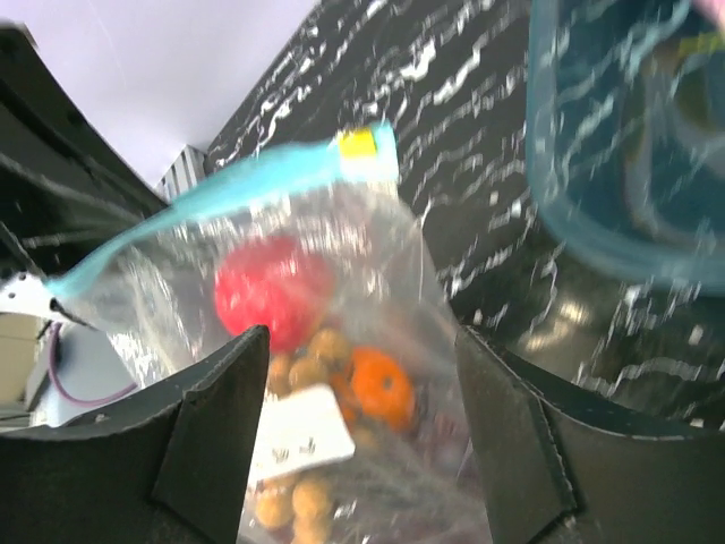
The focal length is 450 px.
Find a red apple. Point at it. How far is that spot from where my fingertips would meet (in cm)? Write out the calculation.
Where the fingertips would meet: pixel (361, 334), depth ≈ 14.9 cm
Red apple: pixel (273, 283), depth ≈ 19.1 cm
Forward = object depth − fingertip depth = 19.1 − 14.9 = 4.2 cm
Right of the fingertips ≈ -3.8 cm
Down from the fingertips ≈ -1.6 cm
Distance = √(forward² + right² + down²) = √(4.2² + (-3.8)² + (-1.6)²) = 5.9 cm
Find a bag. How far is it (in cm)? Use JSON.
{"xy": [298, 243], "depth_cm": 18.2}
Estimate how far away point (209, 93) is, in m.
0.648
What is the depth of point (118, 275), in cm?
21.0
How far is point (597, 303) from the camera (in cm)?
26.8
